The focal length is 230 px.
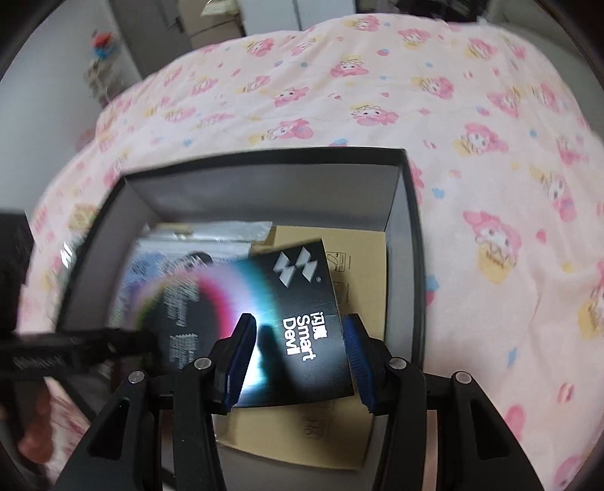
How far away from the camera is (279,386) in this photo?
119 mm

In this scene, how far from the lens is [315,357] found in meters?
0.123

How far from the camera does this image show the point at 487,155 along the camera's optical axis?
0.755 ft

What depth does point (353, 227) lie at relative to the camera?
0.728 feet

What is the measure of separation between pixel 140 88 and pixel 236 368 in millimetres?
1105

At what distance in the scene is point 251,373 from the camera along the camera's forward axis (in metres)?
0.127

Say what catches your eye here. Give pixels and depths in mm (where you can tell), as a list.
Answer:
- rainbow ring (302, 302)
- flat brown carton (362, 264): 194 mm
- pink cartoon-print bedspread (378, 94): 353 mm
- open black container (264, 161): 167 mm

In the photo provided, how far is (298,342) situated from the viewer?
129 mm

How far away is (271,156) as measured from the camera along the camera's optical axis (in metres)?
0.163

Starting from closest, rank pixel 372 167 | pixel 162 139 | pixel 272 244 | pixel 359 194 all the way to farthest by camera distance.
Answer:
1. pixel 372 167
2. pixel 359 194
3. pixel 272 244
4. pixel 162 139

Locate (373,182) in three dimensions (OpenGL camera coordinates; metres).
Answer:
(0.058, 0.059, -0.168)

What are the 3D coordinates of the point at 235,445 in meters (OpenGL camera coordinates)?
(-0.052, -0.154, -0.140)

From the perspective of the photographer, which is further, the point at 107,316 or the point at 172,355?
the point at 107,316

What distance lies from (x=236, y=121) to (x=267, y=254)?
1.104ft

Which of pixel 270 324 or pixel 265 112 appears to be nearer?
pixel 270 324

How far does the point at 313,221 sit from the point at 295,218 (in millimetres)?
18

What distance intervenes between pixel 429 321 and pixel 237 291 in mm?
152

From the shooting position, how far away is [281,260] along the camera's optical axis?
0.509ft
